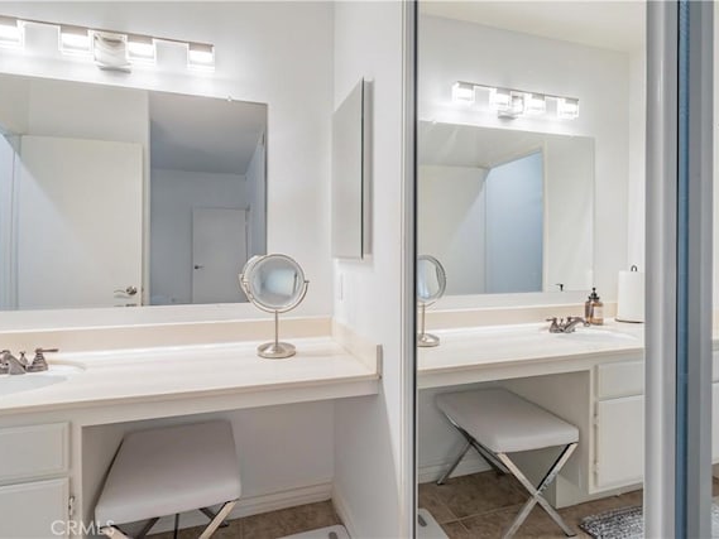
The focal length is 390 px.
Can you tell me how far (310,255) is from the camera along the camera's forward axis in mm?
2016

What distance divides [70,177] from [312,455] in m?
1.72

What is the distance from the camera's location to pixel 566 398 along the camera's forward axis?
32.2 inches

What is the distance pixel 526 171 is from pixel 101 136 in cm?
177

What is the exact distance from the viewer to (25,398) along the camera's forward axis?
3.75ft

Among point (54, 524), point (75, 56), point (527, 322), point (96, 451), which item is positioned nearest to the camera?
point (527, 322)

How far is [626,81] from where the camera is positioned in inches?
25.1

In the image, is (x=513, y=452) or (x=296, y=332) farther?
(x=296, y=332)

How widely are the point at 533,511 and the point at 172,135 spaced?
6.55 ft

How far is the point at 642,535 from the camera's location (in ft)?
2.00

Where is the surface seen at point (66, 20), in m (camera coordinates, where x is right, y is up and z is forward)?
(-1.26, 1.07, 1.66)

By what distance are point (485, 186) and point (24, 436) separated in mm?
1485

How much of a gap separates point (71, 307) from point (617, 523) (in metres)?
2.00

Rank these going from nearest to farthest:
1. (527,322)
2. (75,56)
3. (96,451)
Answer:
(527,322) → (96,451) → (75,56)

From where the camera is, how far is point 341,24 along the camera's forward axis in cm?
190

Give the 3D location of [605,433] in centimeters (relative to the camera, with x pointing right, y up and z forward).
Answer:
(44, -29, 70)

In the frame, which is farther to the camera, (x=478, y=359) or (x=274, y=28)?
(x=274, y=28)

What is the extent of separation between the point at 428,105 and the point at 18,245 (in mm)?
1742

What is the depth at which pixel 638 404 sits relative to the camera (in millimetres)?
611

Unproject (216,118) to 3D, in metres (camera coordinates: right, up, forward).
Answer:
(-0.70, 0.74, 1.90)

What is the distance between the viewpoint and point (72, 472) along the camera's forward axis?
116cm

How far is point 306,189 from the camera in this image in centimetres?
200

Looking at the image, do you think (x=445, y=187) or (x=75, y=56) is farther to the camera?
(x=75, y=56)
